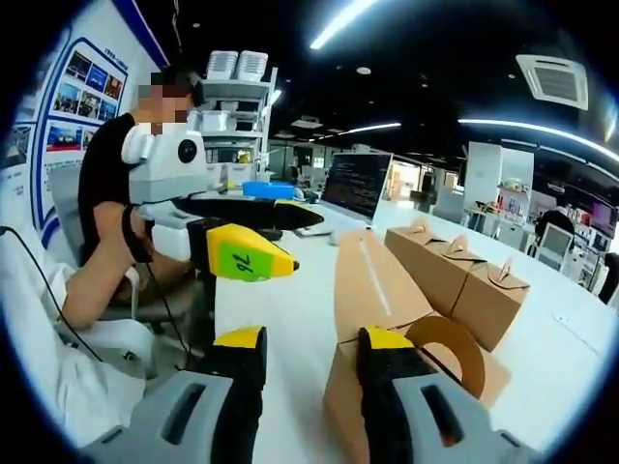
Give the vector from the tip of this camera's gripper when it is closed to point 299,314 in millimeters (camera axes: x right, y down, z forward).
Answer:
(-29, 52, 123)

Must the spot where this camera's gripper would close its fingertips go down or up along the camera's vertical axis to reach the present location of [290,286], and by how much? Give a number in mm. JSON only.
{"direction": "down", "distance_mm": 30}

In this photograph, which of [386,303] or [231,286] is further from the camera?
[231,286]

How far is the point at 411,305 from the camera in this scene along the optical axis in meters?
0.12

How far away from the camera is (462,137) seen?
12.313 feet

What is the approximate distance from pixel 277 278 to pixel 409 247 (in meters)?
0.23

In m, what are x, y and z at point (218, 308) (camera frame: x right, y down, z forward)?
(-0.126, 0.101, 0.237)

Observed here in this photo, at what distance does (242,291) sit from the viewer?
28.4cm

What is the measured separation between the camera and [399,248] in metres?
0.35

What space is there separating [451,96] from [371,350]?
403.9 cm

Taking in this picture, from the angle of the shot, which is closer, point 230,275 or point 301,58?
point 230,275

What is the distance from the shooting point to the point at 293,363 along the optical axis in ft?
0.57

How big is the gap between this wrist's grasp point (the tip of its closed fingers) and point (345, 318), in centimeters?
1.2

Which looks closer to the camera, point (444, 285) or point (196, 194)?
point (196, 194)

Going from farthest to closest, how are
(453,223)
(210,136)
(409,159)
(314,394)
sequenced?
1. (409,159)
2. (210,136)
3. (453,223)
4. (314,394)

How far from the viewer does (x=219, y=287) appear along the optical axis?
283mm

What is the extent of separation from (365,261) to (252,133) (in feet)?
6.49

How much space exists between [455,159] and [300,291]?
5.79m

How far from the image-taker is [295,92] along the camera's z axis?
3611 millimetres

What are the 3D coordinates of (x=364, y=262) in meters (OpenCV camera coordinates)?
(0.038, 0.022, 0.147)

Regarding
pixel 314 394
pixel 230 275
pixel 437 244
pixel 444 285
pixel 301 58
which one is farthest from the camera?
pixel 301 58

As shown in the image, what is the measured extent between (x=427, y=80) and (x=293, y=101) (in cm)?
306.1

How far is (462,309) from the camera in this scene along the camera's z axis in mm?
218

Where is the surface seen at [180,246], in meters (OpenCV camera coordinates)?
(-0.079, 0.009, 0.104)

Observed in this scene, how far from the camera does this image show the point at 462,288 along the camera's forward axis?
8.77 inches

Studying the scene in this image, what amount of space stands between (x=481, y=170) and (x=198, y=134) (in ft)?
17.97

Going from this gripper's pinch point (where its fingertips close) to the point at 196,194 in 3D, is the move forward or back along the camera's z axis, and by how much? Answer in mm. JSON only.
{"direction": "forward", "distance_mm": 50}
